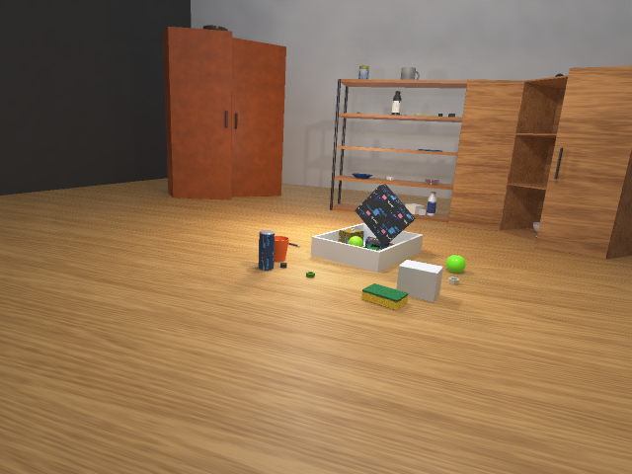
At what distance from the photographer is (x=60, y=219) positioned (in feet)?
6.34

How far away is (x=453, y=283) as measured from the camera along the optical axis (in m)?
1.32

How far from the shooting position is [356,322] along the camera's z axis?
1.00 m

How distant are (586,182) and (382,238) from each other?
0.96m

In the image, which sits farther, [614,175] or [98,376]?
[614,175]

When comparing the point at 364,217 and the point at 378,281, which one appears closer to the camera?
the point at 378,281

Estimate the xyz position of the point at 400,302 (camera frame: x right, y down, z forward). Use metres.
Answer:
(0.235, 0.183, 1.100)

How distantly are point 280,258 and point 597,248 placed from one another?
4.663ft

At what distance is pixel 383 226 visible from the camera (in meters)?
1.60

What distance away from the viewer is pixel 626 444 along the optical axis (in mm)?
628

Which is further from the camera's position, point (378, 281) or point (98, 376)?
point (378, 281)

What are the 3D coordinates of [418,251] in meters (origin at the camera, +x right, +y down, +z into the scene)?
(0.438, 0.061, 1.692)

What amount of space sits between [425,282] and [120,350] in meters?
0.81

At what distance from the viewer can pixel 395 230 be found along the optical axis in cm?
157.9

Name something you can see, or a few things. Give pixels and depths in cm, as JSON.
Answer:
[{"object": "box", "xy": [420, 279], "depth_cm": 116.8}, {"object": "sponge", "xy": [384, 296], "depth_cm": 110.4}, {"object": "cup", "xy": [280, 248], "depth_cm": 144.4}]

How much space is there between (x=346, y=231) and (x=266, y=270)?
407 mm

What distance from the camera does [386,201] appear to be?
62.09 inches

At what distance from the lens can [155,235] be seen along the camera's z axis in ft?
5.70
